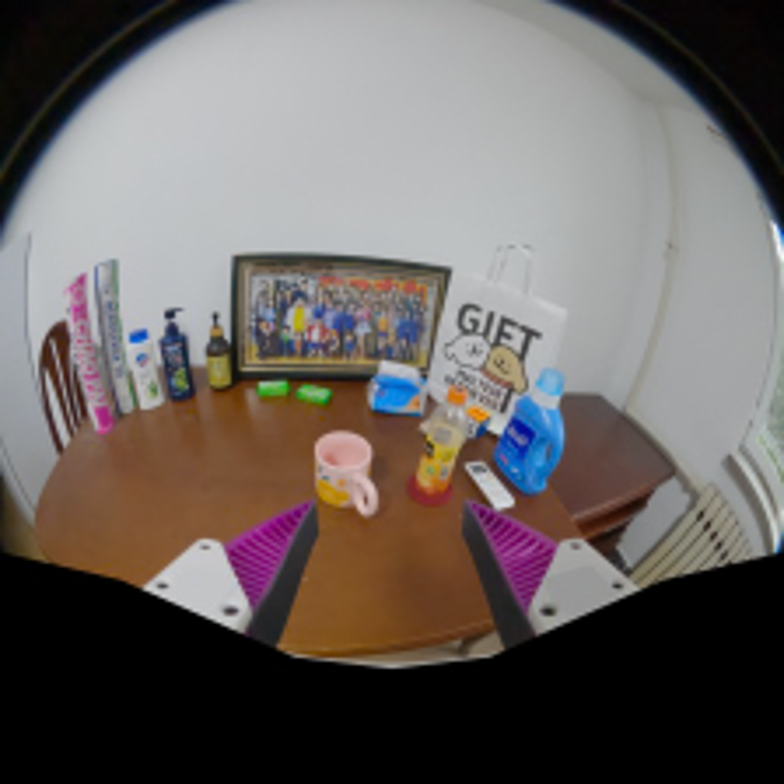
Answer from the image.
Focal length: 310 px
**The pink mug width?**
approximately 3.3 in

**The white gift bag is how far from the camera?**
approximately 27.2 in

